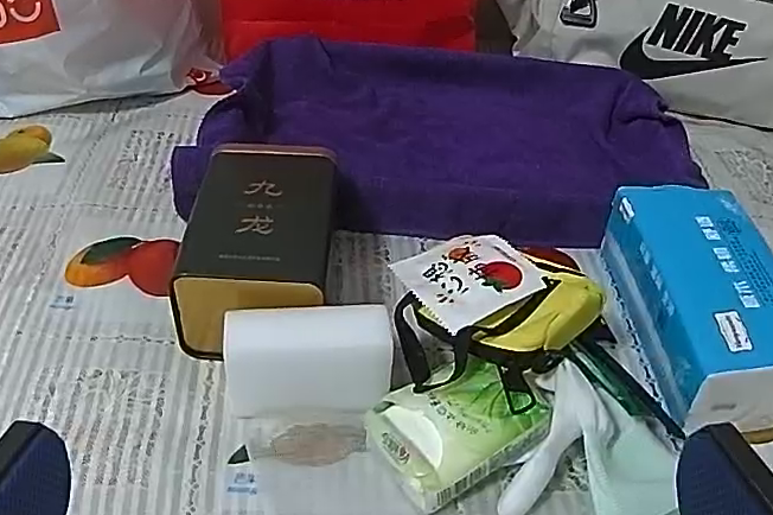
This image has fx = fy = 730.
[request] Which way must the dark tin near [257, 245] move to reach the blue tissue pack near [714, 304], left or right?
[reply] right
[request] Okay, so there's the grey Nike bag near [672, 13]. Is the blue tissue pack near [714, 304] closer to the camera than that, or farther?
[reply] closer
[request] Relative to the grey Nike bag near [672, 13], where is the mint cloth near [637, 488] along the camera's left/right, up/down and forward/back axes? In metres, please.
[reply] 0.143 to the left, 0.310 down and 0.286 back
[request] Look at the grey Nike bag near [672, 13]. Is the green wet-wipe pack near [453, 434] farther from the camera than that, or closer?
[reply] closer
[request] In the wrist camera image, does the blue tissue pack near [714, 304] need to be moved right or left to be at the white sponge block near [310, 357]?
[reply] left
